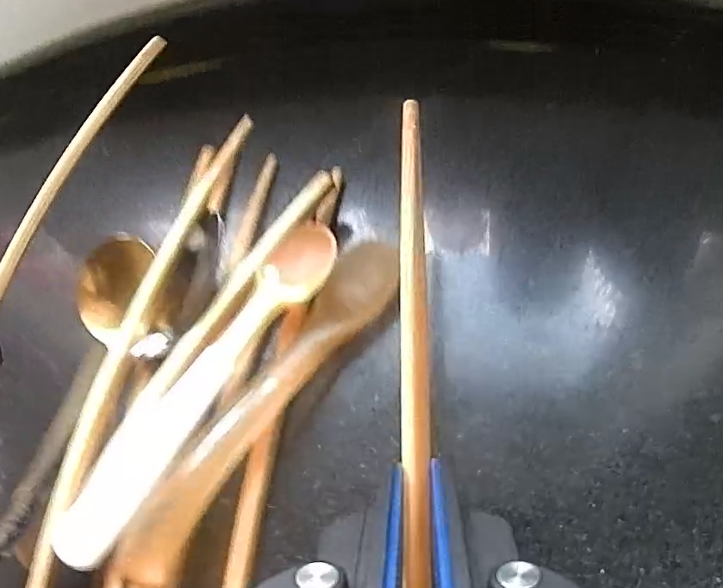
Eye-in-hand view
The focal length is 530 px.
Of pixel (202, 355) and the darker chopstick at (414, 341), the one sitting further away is pixel (202, 355).
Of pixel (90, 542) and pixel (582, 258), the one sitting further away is pixel (582, 258).
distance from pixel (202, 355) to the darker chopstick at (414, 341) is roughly 3.1 inches
